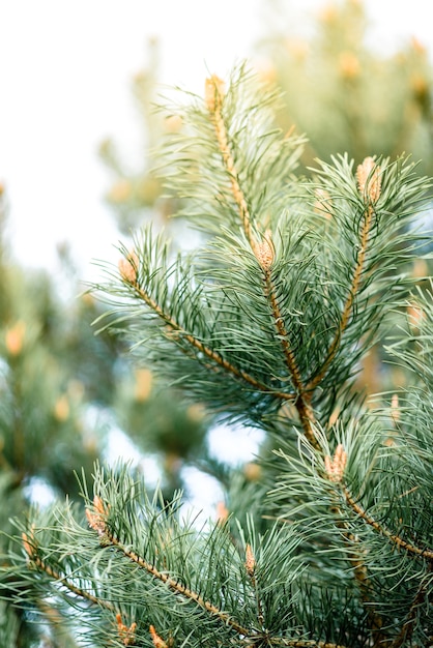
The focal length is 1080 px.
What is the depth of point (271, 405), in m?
0.664
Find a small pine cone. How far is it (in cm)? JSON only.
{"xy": [369, 179], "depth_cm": 57.4}
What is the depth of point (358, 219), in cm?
58.5
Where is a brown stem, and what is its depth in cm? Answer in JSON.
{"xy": [349, 299], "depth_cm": 60.9}
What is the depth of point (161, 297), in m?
0.622
